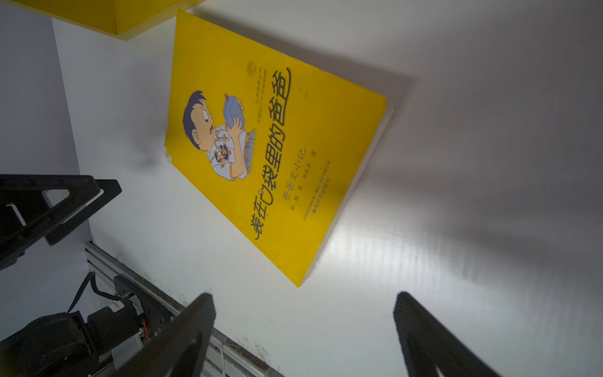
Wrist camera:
> Follow the gripper's pointing line: does it get within 30 millimeters of the yellow book at (275, 130)? True or false?
False
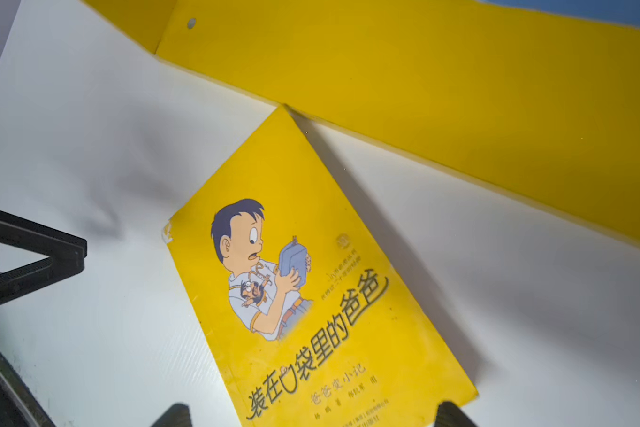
> Follow the gripper's pointing line: does it get within 33 millimeters of the yellow book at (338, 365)? True or false?
False
